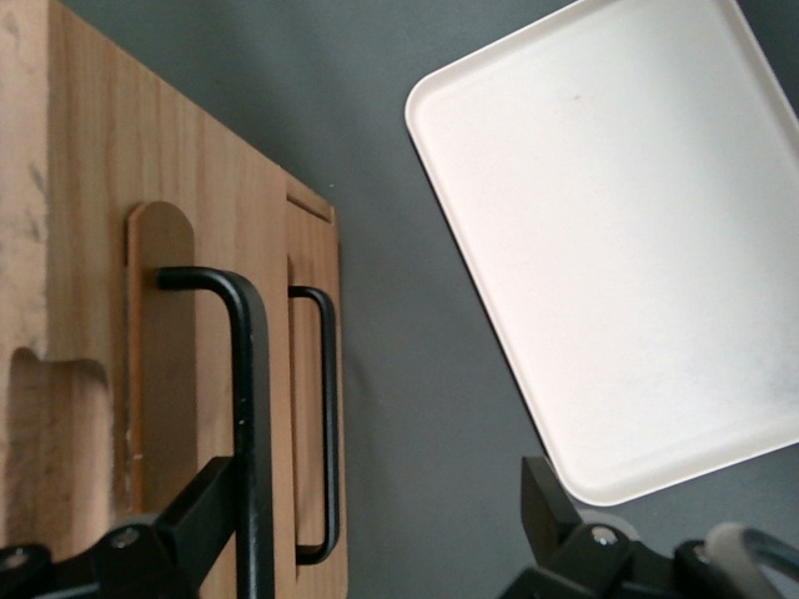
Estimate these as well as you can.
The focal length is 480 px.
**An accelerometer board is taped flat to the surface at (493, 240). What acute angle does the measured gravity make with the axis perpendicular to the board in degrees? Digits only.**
0

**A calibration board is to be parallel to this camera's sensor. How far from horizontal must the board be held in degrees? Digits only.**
11

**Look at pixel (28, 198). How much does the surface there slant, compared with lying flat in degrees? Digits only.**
6

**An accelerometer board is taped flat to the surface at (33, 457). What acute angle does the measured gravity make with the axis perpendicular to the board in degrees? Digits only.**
89

